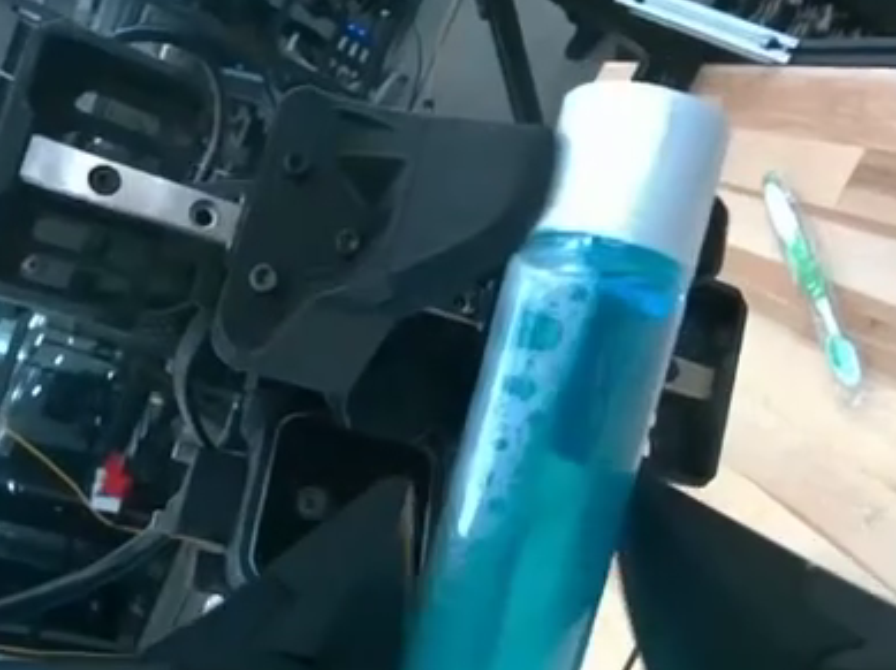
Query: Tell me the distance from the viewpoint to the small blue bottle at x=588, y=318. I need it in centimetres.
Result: about 9.0 cm
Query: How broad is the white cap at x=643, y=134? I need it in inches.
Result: about 0.8 in
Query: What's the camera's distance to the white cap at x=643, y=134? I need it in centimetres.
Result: about 9.3 cm
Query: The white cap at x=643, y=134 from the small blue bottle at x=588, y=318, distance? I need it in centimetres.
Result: about 2.5 cm
